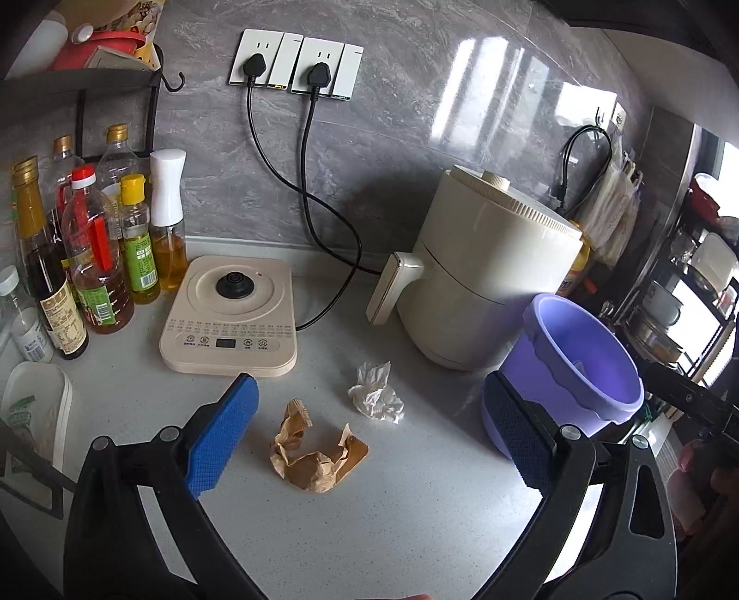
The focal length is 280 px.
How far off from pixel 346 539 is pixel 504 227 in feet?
1.15

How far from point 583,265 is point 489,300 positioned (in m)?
0.50

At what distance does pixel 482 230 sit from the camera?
0.30 metres

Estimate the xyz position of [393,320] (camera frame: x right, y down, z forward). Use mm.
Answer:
(40, 40, 459)

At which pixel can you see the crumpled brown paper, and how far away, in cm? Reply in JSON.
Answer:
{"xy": [319, 455], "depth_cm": 21.6}

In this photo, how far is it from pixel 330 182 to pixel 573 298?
0.75 metres

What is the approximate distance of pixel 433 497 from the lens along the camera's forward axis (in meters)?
0.24

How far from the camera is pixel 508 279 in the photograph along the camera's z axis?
11.89 inches

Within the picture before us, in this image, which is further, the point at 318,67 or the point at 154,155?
the point at 318,67

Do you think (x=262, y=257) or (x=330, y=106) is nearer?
(x=330, y=106)

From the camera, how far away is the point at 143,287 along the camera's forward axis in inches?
12.20

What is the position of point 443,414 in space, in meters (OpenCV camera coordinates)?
(0.095, 0.151, 0.334)

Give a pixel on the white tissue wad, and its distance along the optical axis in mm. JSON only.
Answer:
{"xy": [377, 393], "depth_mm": 313}

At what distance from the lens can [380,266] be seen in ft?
1.72

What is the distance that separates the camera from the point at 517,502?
238 mm

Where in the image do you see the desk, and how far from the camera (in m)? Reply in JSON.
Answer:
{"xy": [370, 531], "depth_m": 0.197}

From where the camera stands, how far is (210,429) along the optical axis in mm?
70

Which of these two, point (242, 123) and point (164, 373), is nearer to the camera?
point (164, 373)

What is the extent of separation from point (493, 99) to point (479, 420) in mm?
514

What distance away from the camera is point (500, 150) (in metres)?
0.44

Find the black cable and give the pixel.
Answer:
[330,251]
